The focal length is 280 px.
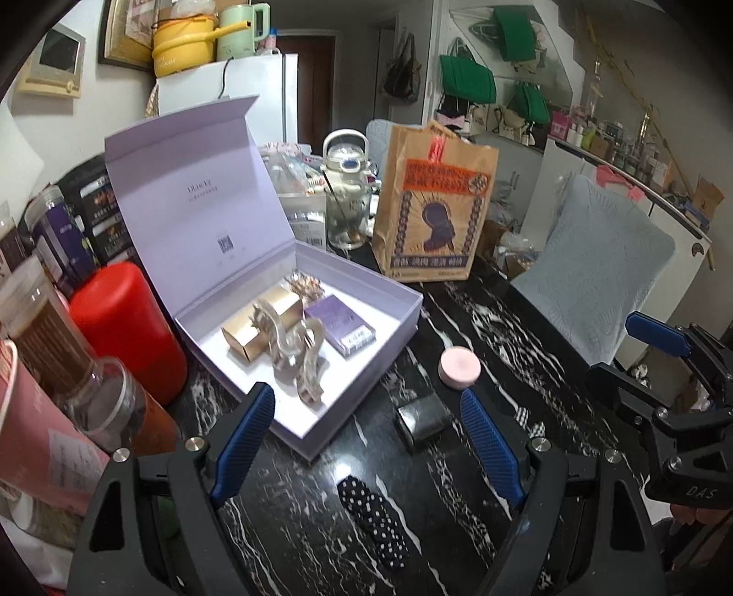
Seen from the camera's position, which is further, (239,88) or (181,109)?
(239,88)

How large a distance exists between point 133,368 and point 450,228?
0.439 m

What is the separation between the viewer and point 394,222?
0.372 m

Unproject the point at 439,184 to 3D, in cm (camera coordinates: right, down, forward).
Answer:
(10.0, -17.0, 34.4)

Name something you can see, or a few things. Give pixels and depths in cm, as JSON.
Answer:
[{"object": "dotted clip", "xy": [374, 523], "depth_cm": 18.4}]

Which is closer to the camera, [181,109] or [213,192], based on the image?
[181,109]

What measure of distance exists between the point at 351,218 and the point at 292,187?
131 mm

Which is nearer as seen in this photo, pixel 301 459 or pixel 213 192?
pixel 301 459

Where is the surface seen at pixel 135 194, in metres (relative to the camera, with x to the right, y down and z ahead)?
(-0.273, -0.138, 0.229)

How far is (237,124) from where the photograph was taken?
0.319 metres

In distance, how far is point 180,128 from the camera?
247 millimetres

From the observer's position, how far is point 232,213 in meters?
0.334

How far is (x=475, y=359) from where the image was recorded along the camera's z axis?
1.035 ft

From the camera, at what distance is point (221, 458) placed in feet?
0.217

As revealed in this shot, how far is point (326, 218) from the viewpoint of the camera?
494mm

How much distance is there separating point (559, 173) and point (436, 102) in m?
0.956

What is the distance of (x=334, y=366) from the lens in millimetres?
321

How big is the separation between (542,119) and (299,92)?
9.394 feet
